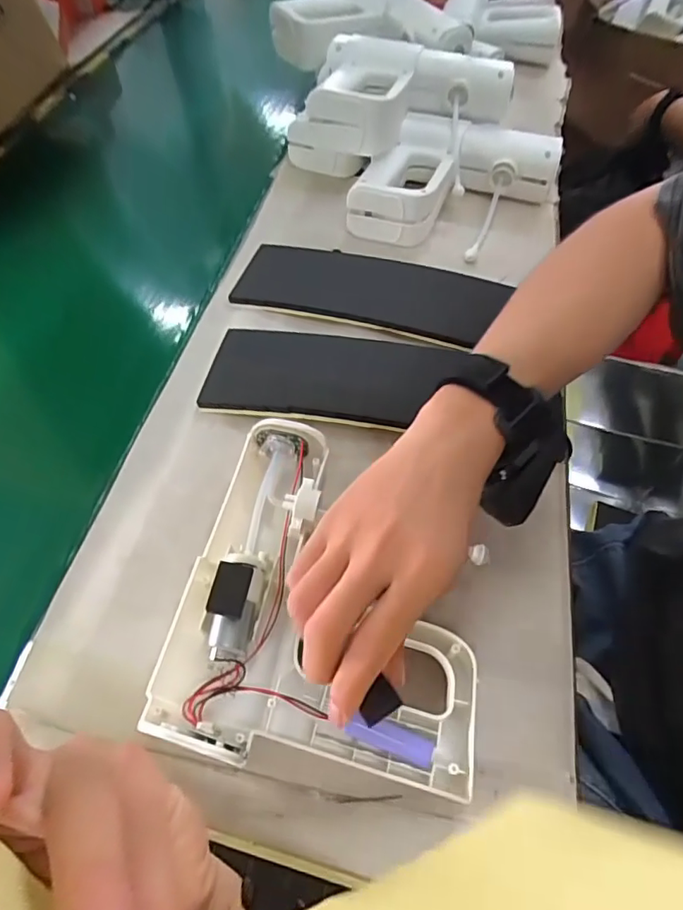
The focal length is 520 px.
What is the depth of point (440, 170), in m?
0.546
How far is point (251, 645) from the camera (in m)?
0.308
